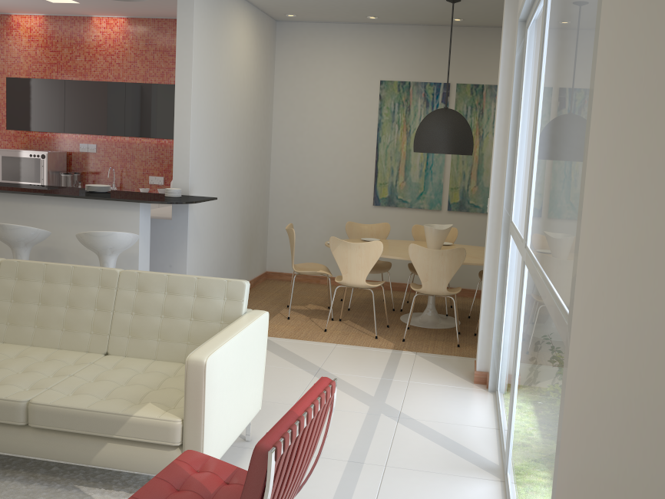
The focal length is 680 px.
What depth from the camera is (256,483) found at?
6.91 feet

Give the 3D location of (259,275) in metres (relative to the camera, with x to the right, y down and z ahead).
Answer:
(-0.89, 0.31, 8.39)

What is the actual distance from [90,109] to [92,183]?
3.33 ft

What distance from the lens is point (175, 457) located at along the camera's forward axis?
3199mm

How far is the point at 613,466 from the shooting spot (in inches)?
41.1

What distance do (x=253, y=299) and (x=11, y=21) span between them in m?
5.00

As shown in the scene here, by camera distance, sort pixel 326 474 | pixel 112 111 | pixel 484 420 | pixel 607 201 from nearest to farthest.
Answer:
1. pixel 607 201
2. pixel 326 474
3. pixel 484 420
4. pixel 112 111

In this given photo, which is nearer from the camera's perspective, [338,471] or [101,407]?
[101,407]

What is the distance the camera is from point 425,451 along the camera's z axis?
3956 millimetres

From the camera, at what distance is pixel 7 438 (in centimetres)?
336

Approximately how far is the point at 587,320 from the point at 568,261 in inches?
29.9

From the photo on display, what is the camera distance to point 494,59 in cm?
775

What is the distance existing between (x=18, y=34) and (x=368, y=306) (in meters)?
5.82

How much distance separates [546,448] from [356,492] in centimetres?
146

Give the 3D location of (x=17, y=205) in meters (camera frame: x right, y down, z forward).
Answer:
(-2.62, -0.37, 5.74)

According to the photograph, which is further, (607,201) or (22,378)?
(22,378)

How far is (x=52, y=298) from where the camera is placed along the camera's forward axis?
4.12 m

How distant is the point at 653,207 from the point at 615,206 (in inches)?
9.7

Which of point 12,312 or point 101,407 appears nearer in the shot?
point 101,407

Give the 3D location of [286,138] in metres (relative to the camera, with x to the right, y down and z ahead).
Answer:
(-0.56, -1.37, 8.38)

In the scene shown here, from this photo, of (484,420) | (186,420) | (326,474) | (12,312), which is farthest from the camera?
(484,420)

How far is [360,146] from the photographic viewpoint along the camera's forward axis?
8203mm

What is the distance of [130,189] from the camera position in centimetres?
889
